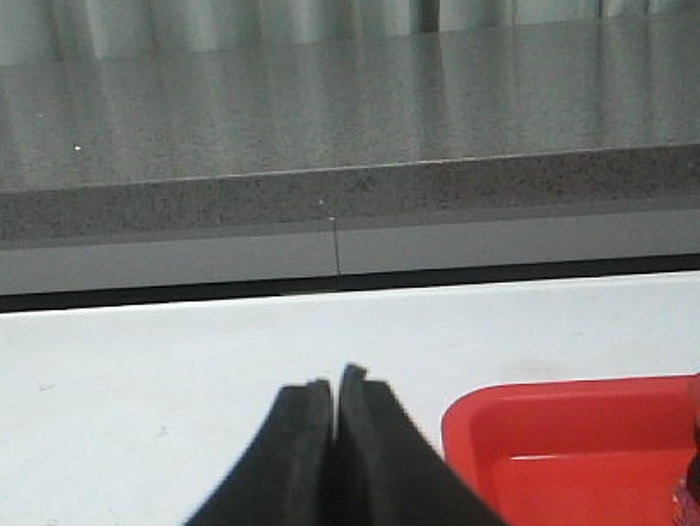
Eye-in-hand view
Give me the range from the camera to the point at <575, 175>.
~590 millimetres
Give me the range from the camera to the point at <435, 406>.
~484 millimetres
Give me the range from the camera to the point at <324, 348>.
~558 millimetres
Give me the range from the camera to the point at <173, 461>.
~457 millimetres
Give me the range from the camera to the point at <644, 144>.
~586 millimetres
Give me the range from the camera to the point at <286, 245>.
~629 millimetres
